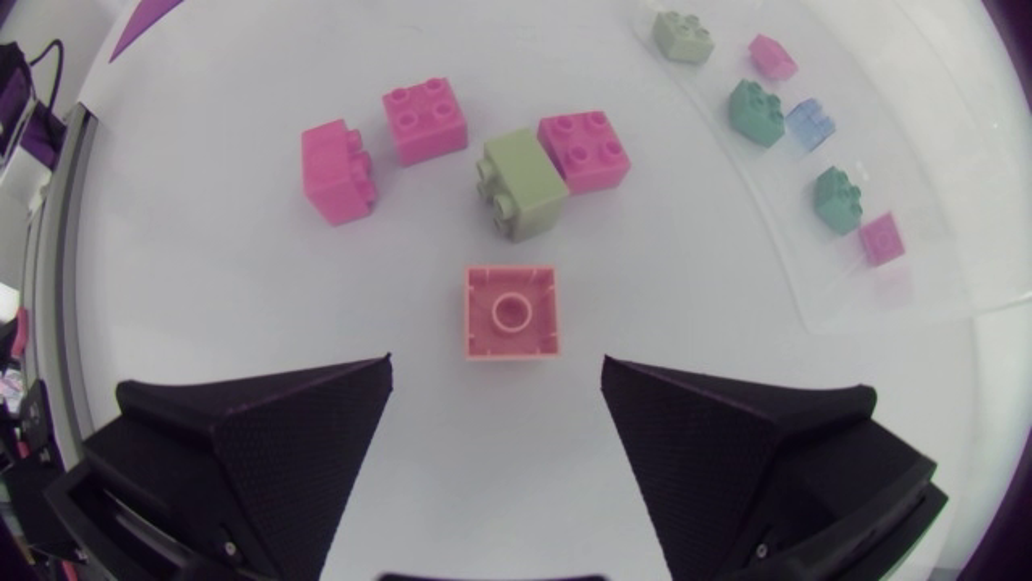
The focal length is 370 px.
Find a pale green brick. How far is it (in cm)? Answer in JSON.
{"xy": [524, 186], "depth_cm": 12.4}
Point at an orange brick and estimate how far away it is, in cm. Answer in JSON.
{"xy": [513, 313], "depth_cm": 12.4}
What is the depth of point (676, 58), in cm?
19.3
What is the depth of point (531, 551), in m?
0.115
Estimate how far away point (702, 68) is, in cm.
19.6
